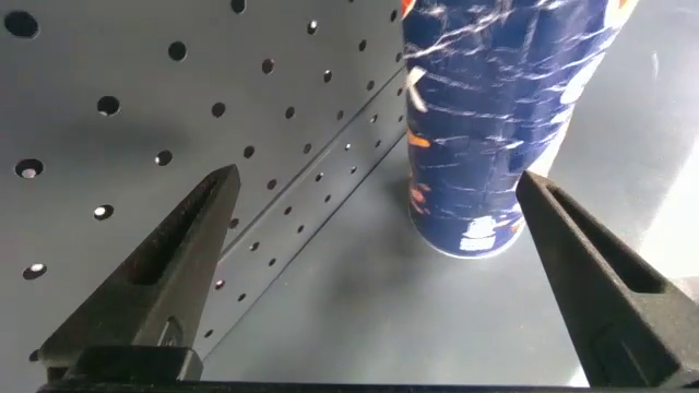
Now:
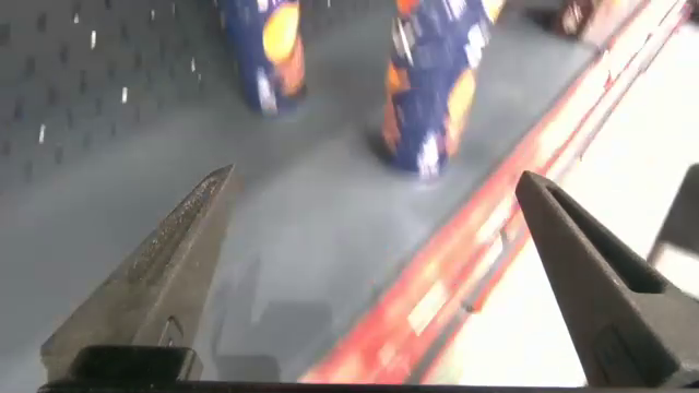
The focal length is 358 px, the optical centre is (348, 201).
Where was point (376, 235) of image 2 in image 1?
out of view
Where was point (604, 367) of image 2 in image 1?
on the gripper
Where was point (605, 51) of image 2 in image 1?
out of view
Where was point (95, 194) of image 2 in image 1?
out of view
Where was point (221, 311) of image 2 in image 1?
out of view
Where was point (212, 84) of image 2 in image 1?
[346, 207]
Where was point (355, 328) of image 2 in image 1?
out of view
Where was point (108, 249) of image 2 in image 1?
out of view
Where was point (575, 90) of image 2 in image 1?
out of view
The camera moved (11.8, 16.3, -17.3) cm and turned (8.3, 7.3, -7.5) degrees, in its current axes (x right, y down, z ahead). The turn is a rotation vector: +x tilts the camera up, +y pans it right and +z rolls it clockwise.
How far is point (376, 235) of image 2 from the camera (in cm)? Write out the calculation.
In image 1: out of view, so can't triangulate
Depth by eye ≈ 27.3 cm
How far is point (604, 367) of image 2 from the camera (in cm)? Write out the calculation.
In image 1: it moves with the camera, so can't triangulate
Depth by eye ≈ 8.1 cm
